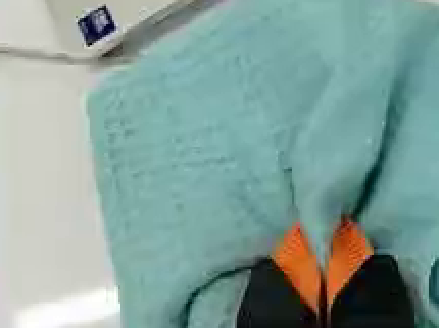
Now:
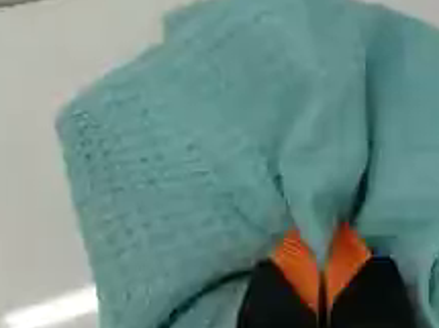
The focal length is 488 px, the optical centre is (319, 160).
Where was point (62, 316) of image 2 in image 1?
out of view
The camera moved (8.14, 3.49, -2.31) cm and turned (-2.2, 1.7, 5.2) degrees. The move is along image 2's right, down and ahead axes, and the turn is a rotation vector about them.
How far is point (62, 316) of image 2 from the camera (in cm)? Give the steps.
In image 1: out of view, so can't triangulate
Depth ≈ 22.4 cm
